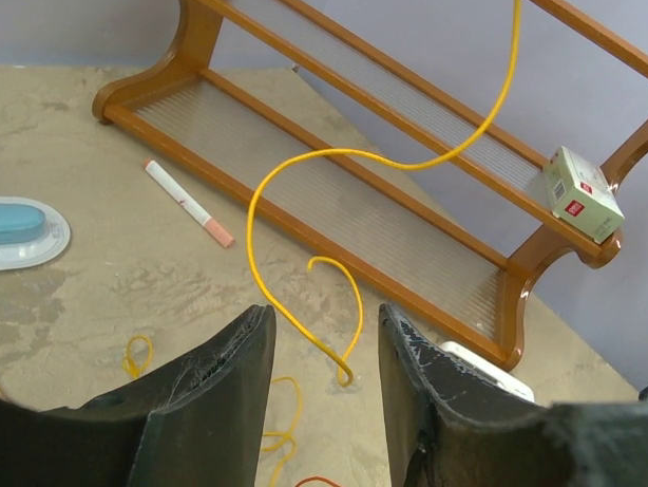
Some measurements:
**Compared with the right side of the image, does the left side show more or less of the small white box at (583, 199)?**
less

**Say the small white box at (583, 199) is blown rightward. Does it drift toward the edge or the middle of the image?**
the edge

